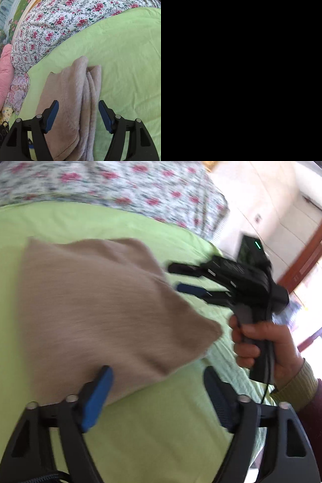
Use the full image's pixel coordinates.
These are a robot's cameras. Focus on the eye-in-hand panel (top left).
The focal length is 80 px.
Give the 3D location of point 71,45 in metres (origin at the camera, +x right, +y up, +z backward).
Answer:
(-0.042, 0.166, -0.342)

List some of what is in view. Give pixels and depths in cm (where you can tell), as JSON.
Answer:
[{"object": "green bedsheet", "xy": [134, 61], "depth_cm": 13.9}, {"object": "beige fleece garment", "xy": [69, 99]}]

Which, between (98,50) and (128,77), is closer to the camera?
(128,77)

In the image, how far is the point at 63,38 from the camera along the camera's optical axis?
350 millimetres

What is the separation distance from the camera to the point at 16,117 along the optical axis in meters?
0.509

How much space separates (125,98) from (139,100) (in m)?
0.029

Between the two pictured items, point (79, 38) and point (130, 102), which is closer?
point (130, 102)

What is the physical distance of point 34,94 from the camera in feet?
1.401

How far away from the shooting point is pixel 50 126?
0.231 feet

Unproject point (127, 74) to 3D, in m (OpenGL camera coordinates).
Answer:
(0.099, 0.013, -0.140)

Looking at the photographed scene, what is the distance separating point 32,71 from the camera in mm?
575

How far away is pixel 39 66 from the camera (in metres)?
0.525

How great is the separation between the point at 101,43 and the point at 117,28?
95 millimetres

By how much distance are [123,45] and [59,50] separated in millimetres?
321

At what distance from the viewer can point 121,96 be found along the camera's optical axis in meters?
0.129

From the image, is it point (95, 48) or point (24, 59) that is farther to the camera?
point (24, 59)

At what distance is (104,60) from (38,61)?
1.696 feet

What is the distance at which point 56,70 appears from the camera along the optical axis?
0.392 m
